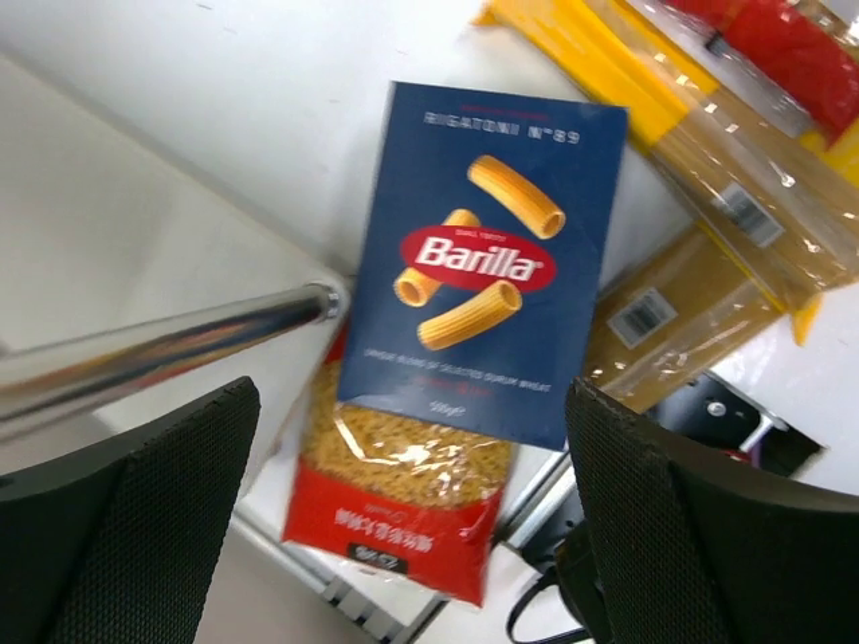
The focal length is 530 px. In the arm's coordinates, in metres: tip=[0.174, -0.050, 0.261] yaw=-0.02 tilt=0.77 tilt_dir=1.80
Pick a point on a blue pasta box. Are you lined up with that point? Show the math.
Blue pasta box: at (475, 294)
Going straight down, the gripper lands at: (483, 318)
Error right in the picture ≈ -0.005 m
Error up in the picture ≈ 0.013 m
Picture right, in the arm's axes = (cos(yaw), sin(yaw)) = (cos(-0.02), sin(-0.02)) = (1.000, -0.020)
Picture up, in the arm's axes = (-sin(yaw), cos(yaw)) = (0.020, 1.000)
Move = error right × picture right + error up × picture up = -0.005 × (1.000, -0.020) + 0.013 × (0.020, 1.000) = (-0.005, 0.013) m
Target = tip + move = (0.174, -0.050) + (-0.005, 0.013) = (0.169, -0.037) m
Length of the move = √((-0.005)² + 0.013²) = 0.014 m
Lined up (within 0.02 m)? 0.014 < 0.02, so yes
